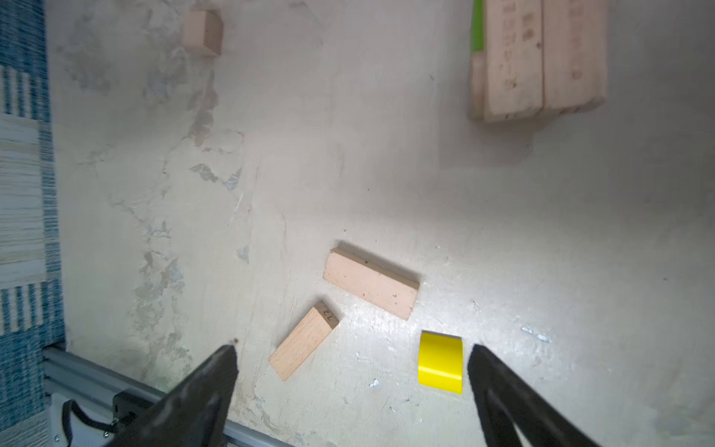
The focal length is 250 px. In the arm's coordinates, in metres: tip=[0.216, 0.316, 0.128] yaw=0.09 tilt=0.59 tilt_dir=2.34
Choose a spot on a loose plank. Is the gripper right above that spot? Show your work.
Loose plank: pixel (371, 284)
Spot straight below the gripper: (402, 289)
Error right in the picture ≈ -0.024 m
Error up in the picture ≈ 0.002 m
Picture right, in the arm's axes = (cos(yaw), sin(yaw)) = (cos(0.09), sin(0.09)) = (0.996, 0.090)
Picture up, in the arm's axes = (-sin(yaw), cos(yaw)) = (-0.090, 0.996)
Move = error right × picture right + error up × picture up = -0.024 × (0.996, 0.090) + 0.002 × (-0.090, 0.996) = (-0.024, 0.000) m
Goal = tip + move = (0.216, 0.316) + (-0.024, 0.000) = (0.192, 0.316) m
Distance to move = √((-0.024)² + 0.000²) = 0.024 m
Lined up (within 0.02 m)? 0.024 ≥ 0.02, so no
